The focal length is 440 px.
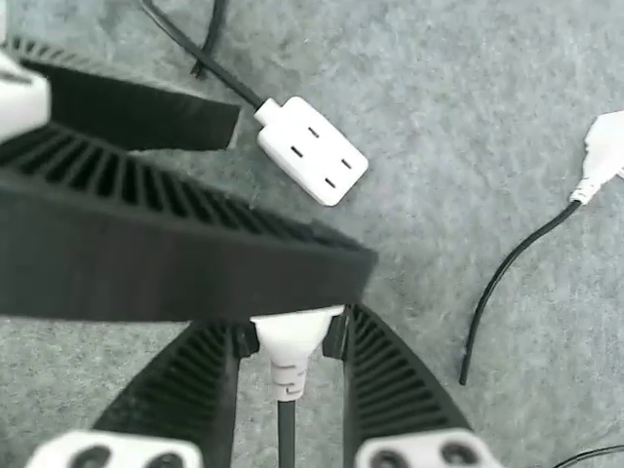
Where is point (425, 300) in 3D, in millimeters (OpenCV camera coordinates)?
(59, 38, 249)

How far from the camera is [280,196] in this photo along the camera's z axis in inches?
8.86

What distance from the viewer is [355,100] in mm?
228

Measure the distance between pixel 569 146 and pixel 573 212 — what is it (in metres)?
0.043

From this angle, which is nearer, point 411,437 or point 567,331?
point 411,437

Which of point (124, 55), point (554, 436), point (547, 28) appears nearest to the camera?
point (124, 55)

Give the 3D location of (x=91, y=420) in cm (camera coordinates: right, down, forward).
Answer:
(-11.1, 9.0, 21.2)

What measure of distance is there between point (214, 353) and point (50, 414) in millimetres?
162

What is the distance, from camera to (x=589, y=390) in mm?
284

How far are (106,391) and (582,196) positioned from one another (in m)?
0.270

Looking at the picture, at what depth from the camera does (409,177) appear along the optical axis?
24.0cm

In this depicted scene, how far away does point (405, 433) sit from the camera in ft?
0.262

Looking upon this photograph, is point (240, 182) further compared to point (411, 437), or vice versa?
point (240, 182)

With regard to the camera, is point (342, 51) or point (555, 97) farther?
point (555, 97)

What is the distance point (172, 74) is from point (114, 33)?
29 mm

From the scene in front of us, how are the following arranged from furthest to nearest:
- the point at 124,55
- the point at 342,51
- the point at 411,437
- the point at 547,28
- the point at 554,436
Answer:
the point at 554,436 > the point at 547,28 > the point at 342,51 > the point at 124,55 > the point at 411,437

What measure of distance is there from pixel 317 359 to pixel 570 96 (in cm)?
21.2

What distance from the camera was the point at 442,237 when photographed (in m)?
0.248

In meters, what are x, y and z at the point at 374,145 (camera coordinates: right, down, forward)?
(0.028, -0.047, 0.233)

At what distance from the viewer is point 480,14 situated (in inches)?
9.53

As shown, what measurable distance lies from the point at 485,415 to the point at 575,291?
96mm

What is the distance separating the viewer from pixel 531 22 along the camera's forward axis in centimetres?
25.0

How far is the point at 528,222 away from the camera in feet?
0.860
